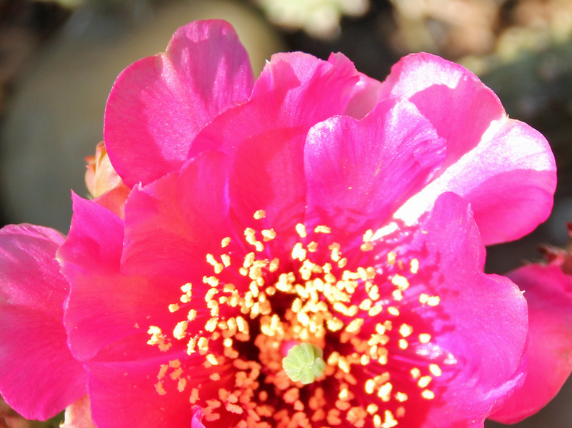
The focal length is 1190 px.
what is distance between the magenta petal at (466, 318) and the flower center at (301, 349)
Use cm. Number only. 2.3
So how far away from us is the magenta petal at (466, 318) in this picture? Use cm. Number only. 15.9
